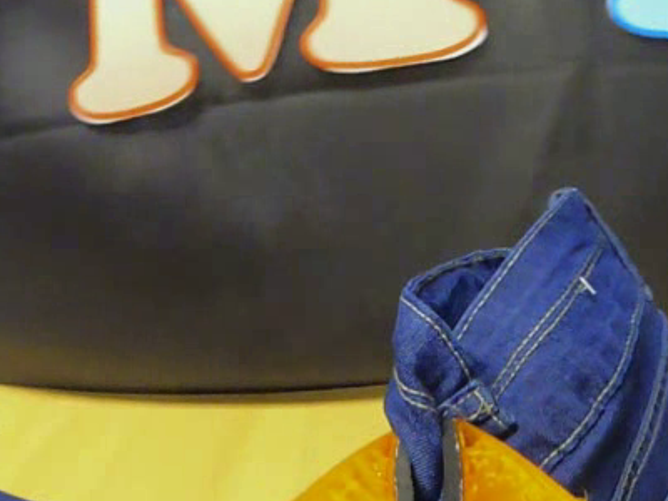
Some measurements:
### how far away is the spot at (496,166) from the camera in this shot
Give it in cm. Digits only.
44.6

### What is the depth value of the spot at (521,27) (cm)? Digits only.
39.8

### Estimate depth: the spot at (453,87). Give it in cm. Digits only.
42.2

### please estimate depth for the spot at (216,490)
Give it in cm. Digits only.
50.4

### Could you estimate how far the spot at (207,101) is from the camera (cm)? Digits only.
43.6

